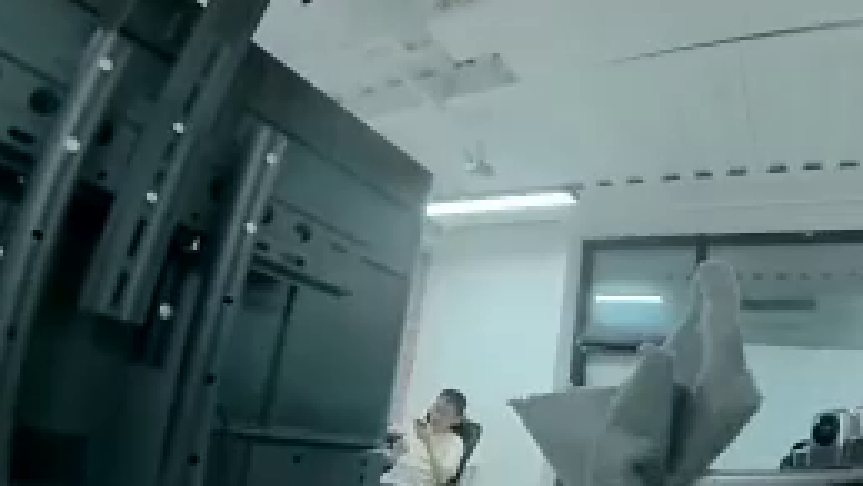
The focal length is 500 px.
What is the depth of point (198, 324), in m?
0.524
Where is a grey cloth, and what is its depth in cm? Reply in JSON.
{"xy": [628, 447], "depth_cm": 16.7}
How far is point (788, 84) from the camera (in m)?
2.339
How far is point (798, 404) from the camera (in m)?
3.162
